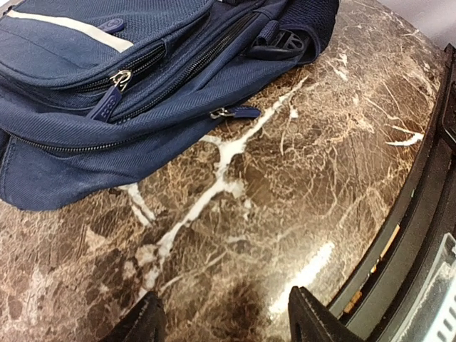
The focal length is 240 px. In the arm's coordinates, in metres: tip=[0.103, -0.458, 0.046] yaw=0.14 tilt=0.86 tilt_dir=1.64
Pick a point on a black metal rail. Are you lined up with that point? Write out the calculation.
Black metal rail: at (420, 214)
Spot straight below the gripper: (222, 296)
Error right in the image ≈ 0.154 m
Error up in the image ≈ 0.039 m
Image right, in the arm's axes = (cos(yaw), sin(yaw)) = (cos(0.14), sin(0.14)) = (0.990, 0.140)
Image up, in the arm's axes = (-sin(yaw), cos(yaw)) = (-0.140, 0.990)
Move = error right × image right + error up × image up = 0.154 × (0.990, 0.140) + 0.039 × (-0.140, 0.990) = (0.147, 0.060) m
Target = tip + move = (0.103, -0.458) + (0.147, 0.060) = (0.250, -0.398) m
Distance to move = √(0.147² + 0.060²) = 0.159 m
Lined up (within 0.02 m)? 0.159 ≥ 0.02, so no
